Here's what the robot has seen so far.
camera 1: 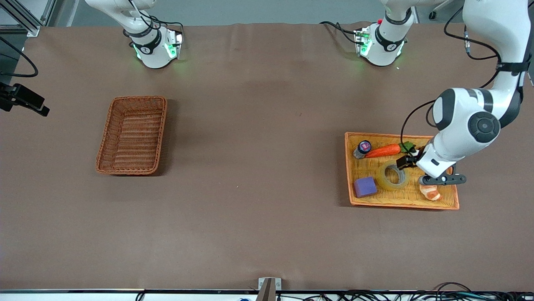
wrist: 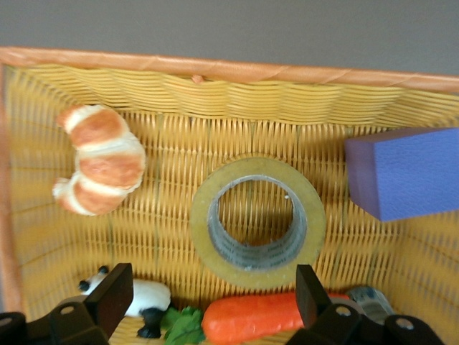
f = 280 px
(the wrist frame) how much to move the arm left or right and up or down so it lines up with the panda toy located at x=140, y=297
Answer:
The move is 0.08m left and 0.06m down.
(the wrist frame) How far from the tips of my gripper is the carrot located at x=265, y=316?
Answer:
0.13m.
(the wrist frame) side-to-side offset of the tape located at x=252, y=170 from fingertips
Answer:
0.03m right or so.
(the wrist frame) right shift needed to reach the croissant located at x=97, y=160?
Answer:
nope
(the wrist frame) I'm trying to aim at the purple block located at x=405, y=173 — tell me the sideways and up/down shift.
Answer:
Go 0.14m right and 0.06m up.
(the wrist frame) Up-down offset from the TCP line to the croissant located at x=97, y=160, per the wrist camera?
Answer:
About 0.07m up.
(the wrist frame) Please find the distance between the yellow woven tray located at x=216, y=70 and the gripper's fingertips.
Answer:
I estimate 0.14m.
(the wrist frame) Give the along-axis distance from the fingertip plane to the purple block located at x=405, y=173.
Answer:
0.04m forward.
